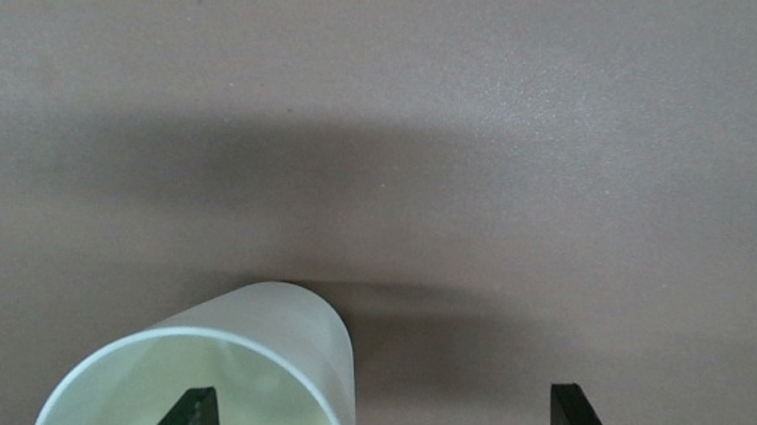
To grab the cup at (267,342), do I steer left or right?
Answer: Left.
